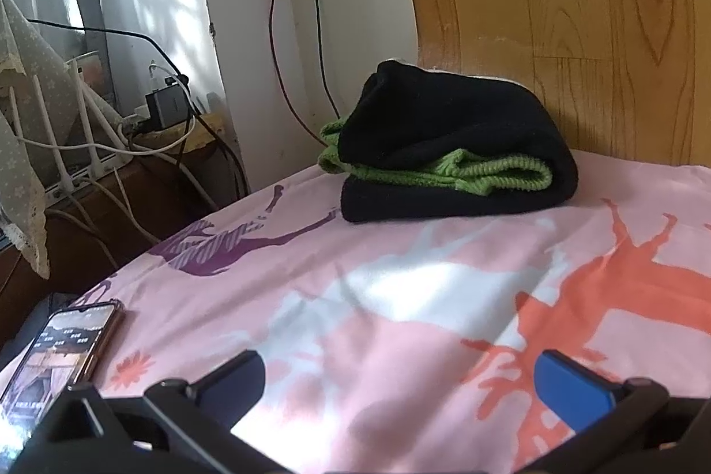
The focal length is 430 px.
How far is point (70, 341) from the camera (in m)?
0.208
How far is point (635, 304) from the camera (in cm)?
19.8
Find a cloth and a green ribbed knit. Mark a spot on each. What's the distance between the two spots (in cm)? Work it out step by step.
Cloth: pixel (434, 127), depth ~ 33.1 cm
Green ribbed knit: pixel (463, 171), depth ~ 29.7 cm
Gap in the image plane ~ 4.6 cm
Depth gap = 33.1 - 29.7 = 3.4 cm
Distance = sqrt(gap in the image plane**2 + depth gap**2) = sqrt(4.6**2 + 3.4**2) = 5.7 cm
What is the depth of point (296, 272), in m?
0.260
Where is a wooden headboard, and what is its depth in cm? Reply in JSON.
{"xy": [674, 5], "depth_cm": 29.9}
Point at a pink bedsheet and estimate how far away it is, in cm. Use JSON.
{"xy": [399, 341], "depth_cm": 19.9}
